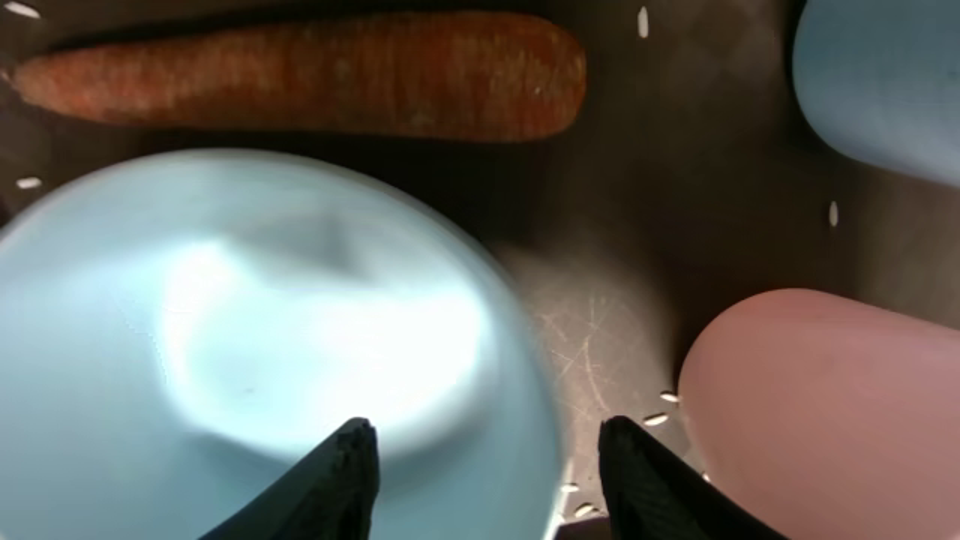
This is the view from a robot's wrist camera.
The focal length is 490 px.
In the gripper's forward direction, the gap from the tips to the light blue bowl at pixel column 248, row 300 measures 0.04 m.
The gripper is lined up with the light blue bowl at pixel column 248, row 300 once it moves 0.06 m to the left and 0.01 m up.
